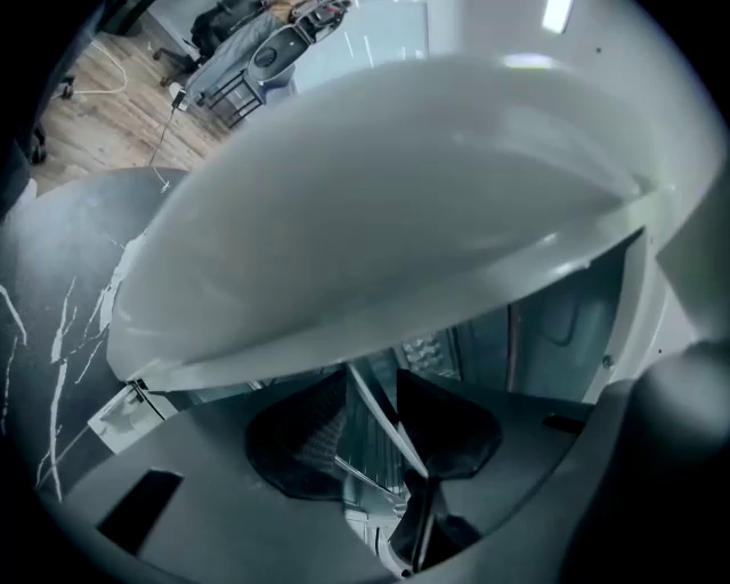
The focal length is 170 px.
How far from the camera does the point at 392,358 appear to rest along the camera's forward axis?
1.040 ft

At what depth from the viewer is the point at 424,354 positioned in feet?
1.019

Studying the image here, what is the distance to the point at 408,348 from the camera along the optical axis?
0.308 meters

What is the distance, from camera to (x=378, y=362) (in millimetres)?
321

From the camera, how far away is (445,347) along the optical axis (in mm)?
303
